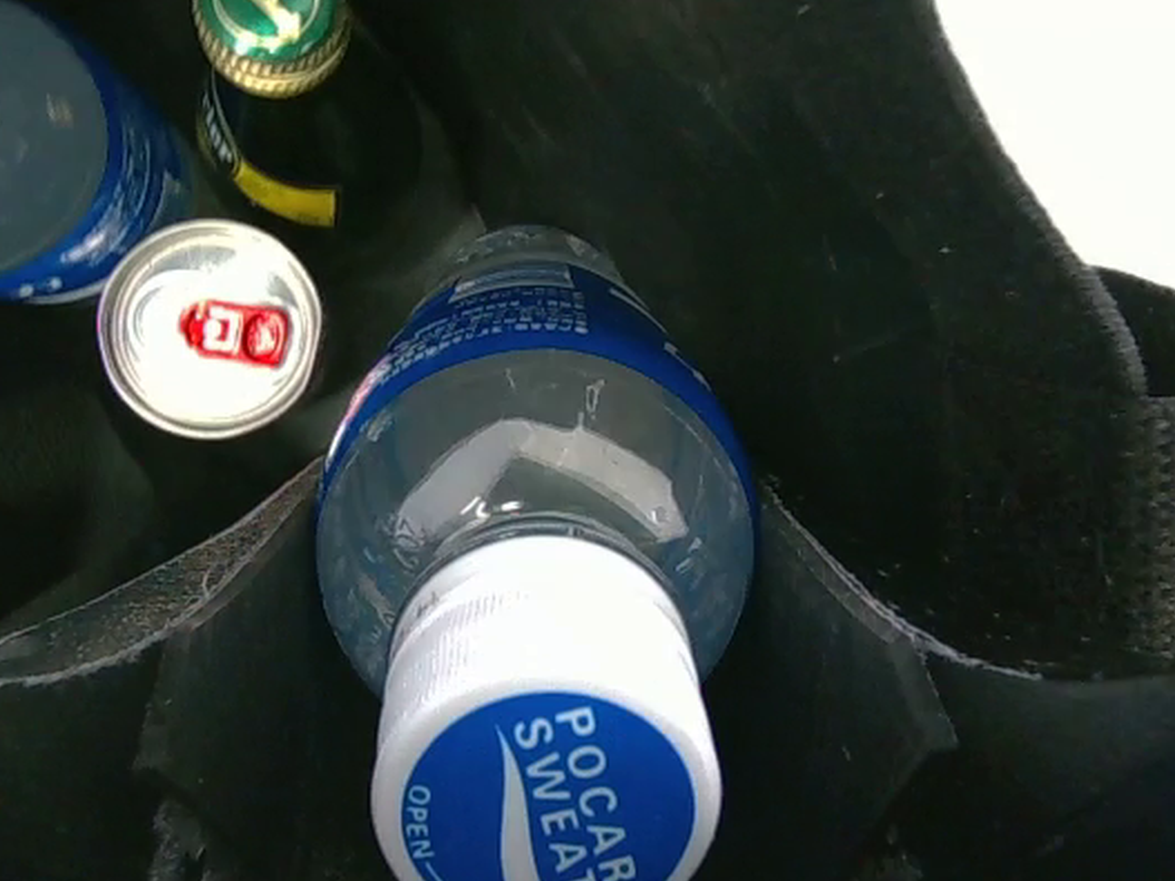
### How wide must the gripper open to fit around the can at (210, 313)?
In reality, the can at (210, 313) is 5.2 centimetres wide.

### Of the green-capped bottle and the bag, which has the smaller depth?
For the green-capped bottle versus the bag, closer to the camera is the bag.

